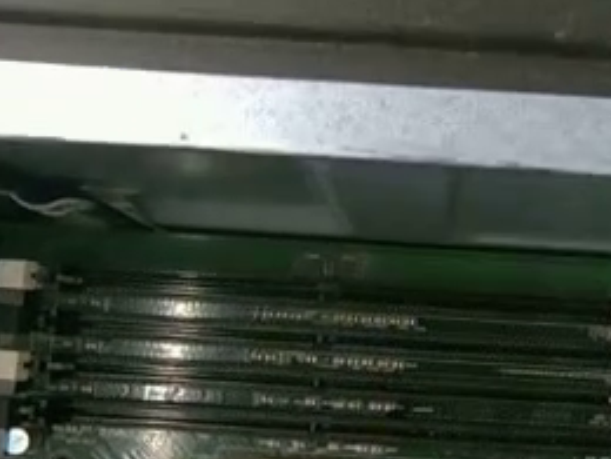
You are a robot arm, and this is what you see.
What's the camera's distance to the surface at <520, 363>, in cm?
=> 21.7 cm
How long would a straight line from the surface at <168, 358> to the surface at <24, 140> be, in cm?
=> 15.0 cm
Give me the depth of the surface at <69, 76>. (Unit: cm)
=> 8.2 cm
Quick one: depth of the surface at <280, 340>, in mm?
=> 225 mm
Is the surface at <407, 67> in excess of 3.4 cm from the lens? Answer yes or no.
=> yes
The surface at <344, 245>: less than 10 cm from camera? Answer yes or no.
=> no
